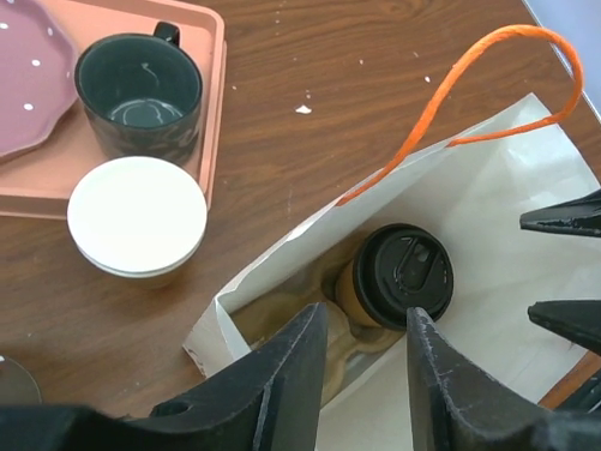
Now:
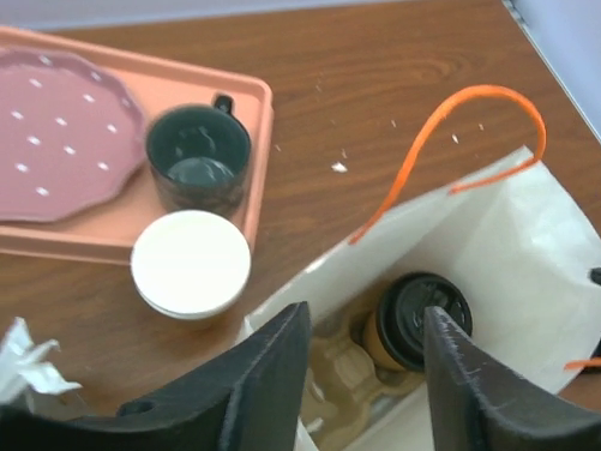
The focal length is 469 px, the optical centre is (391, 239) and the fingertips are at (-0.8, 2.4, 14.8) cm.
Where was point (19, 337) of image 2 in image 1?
out of view
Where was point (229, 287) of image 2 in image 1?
[186, 243]
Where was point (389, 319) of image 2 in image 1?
[367, 276]
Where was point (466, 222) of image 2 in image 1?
[458, 174]
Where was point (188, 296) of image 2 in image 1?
[139, 254]
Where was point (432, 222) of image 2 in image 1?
[421, 174]
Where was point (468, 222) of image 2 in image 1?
[461, 175]
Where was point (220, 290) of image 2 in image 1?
[174, 247]
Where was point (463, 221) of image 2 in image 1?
[456, 173]
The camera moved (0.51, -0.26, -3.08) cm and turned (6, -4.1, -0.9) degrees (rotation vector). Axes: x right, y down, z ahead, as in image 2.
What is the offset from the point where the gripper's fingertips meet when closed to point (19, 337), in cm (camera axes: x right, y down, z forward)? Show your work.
Same point in image 1: out of view, so can't triangulate
Depth: about 23.6 cm
Right of the camera: about -19.0 cm
Down from the camera: about 5.0 cm
From the fingertips = (right, down, depth) - fingertips = (-19.0, 5.0, 23.6) - (-0.8, 2.4, 14.8) = (-18.2, 2.6, 8.8) cm
Between the fingers? no
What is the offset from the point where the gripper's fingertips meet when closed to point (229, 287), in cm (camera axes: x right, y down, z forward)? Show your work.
Same point in image 1: (186, 243)
Lens distortion: small
With the camera's turn undone = (186, 243) rotated by (-6, 4.1, 0.9) degrees = (223, 289)
Disparity in x = 223 - 229 = -6 px, too small to triangulate
Depth: about 37.6 cm
Right of the camera = (x - centre x) * depth / focal length = (229 - 391) * 37.6 / 469 = -13.0 cm
Down from the camera = (y - centre y) * depth / focal length = (287 - 239) * 37.6 / 469 = 3.8 cm
From the fingertips = (right, down, depth) - fingertips = (-13.0, 3.8, 37.6) - (-0.8, 2.4, 14.8) = (-12.2, 1.4, 22.8) cm
Between the fingers? no
